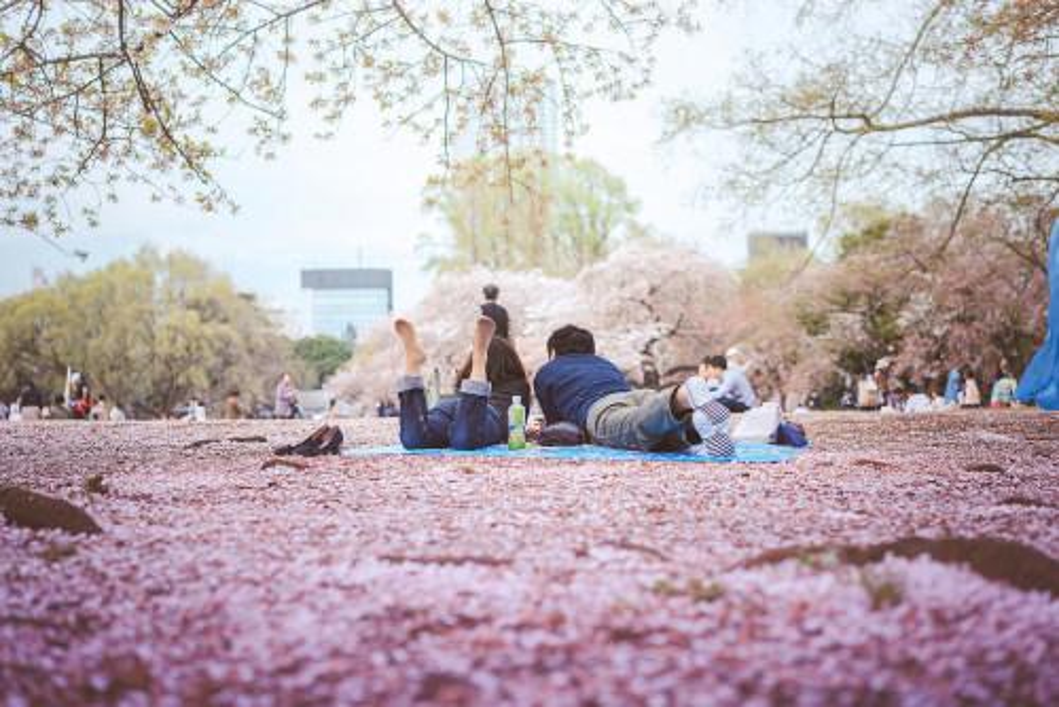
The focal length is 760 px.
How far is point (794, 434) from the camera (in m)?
7.504
